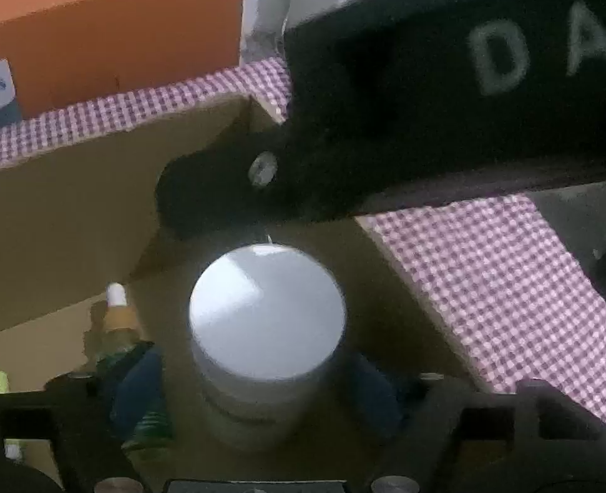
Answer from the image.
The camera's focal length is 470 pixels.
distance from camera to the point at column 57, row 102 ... 0.494 m
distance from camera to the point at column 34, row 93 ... 0.466 m
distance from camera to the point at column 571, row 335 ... 0.296 m
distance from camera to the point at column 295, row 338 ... 0.149 m
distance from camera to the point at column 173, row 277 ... 0.280 m
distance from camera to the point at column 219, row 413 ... 0.178 m
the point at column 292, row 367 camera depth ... 0.143 m
